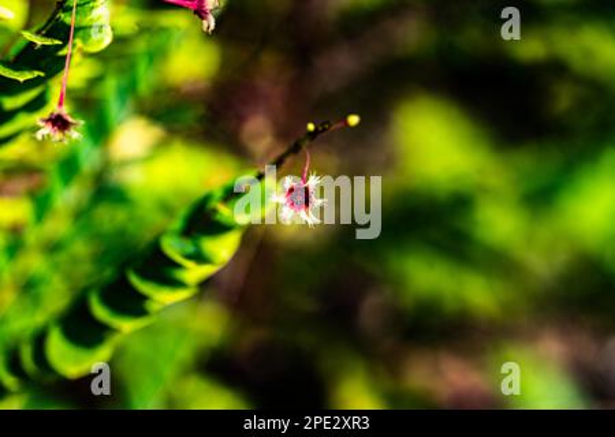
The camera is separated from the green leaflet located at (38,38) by 6 inches.
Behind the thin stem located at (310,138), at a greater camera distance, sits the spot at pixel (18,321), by 2 inches.
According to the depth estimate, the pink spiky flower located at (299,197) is 7 inches from the camera.
